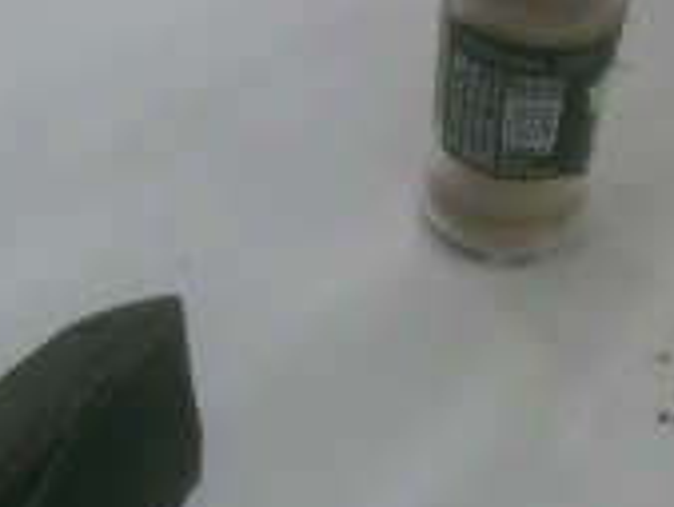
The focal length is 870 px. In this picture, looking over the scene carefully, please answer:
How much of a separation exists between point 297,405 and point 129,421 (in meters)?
0.098

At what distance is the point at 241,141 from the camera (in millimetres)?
237

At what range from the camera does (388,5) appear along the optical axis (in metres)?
0.288

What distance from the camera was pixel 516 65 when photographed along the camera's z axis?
0.163 m

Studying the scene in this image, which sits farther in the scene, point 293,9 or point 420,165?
point 293,9

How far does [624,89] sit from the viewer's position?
0.256m

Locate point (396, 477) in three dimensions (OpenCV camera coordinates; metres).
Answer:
(0.012, 0.043, 0.165)

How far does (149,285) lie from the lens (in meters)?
0.201

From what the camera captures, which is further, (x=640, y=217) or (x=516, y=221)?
(x=640, y=217)

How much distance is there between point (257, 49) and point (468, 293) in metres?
0.113

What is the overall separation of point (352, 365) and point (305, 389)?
11 mm

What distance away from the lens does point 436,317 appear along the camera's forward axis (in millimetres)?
192

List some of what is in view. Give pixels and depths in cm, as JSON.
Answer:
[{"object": "jar", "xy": [532, 101], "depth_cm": 16.8}]

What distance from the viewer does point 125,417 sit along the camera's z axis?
8.0 cm

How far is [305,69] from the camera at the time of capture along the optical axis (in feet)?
0.857

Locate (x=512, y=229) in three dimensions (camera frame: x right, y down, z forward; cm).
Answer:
(4.0, -0.5, 19.4)
